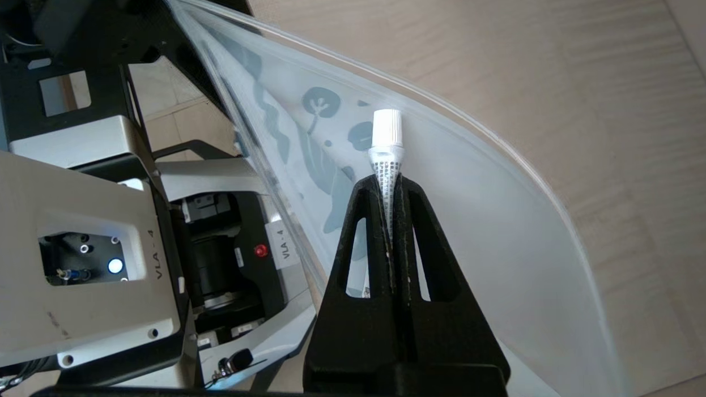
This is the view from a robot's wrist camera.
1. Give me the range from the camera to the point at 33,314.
24.7 cm
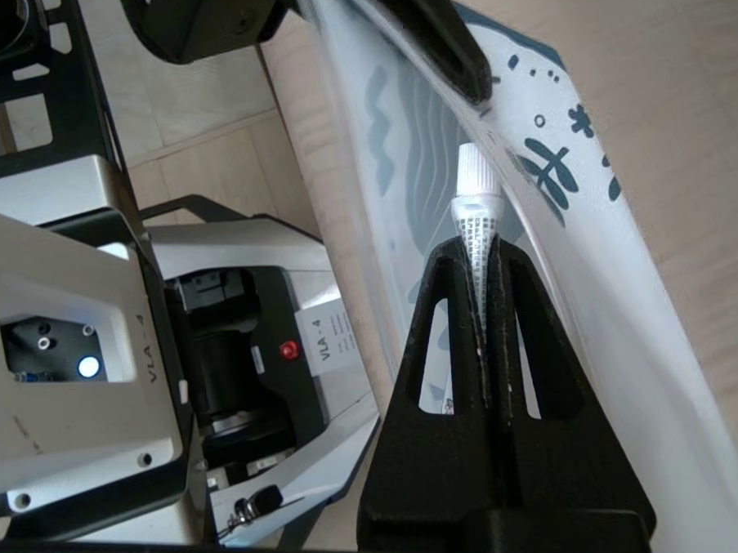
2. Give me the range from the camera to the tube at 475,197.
12.6 cm
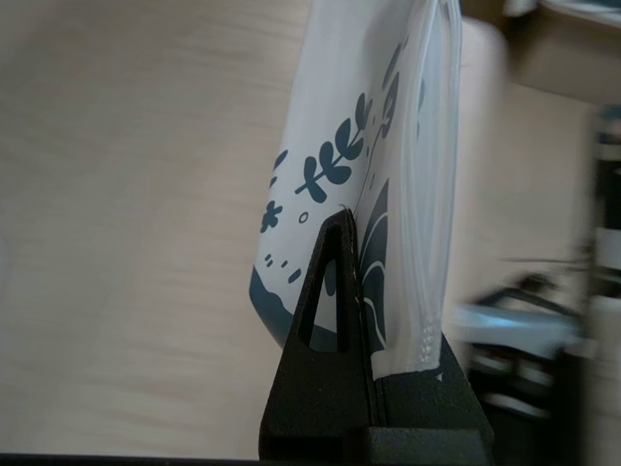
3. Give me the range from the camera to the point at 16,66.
31.8 cm
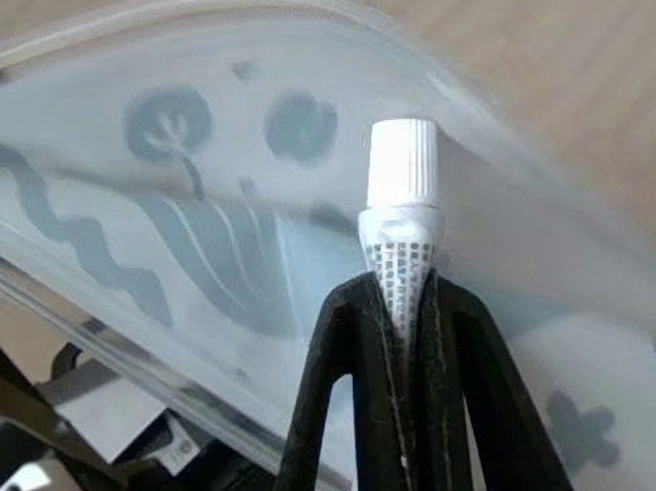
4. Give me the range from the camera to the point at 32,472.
48.9 cm
